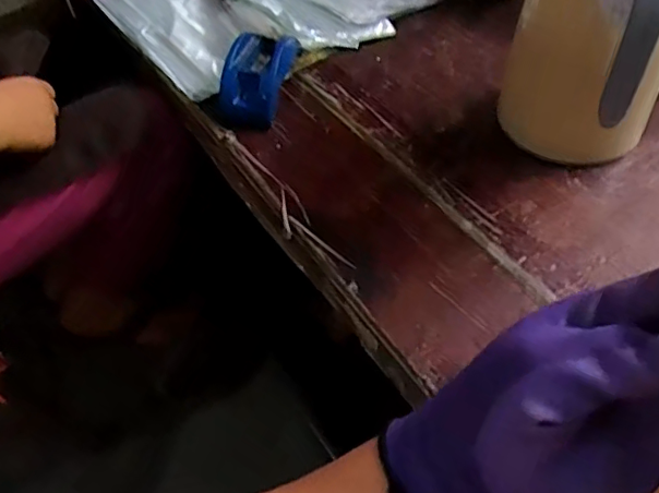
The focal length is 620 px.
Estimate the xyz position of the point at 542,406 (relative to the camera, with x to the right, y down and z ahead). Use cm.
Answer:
(7.8, 5.8, 22.6)

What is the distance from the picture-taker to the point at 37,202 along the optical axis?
0.707 metres

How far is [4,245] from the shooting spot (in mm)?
722

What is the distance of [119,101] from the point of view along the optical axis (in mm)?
709

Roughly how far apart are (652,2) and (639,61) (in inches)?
1.67

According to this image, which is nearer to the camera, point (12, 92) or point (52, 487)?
point (12, 92)

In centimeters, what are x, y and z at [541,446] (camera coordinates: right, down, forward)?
(8.1, 7.6, 23.5)

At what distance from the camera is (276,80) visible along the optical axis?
63.7cm

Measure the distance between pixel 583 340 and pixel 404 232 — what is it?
32.6 cm

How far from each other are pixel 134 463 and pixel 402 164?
0.902m

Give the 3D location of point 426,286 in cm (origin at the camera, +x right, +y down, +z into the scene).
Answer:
(8.1, 3.3, 52.0)

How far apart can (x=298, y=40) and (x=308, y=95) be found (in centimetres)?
6.6

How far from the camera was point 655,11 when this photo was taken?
42.8 centimetres

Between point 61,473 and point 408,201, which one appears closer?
point 408,201

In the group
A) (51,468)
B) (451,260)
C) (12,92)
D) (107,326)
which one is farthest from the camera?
(51,468)

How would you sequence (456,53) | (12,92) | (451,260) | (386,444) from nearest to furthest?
(386,444) < (451,260) < (12,92) < (456,53)

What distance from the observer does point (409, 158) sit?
24.08 inches

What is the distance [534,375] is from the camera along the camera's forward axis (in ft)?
0.747

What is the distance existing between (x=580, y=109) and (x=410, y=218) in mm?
167

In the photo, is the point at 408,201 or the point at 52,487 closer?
the point at 408,201

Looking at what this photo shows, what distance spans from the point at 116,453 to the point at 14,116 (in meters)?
0.779

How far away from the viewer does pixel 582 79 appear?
0.508 m

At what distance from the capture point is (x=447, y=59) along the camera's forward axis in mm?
708
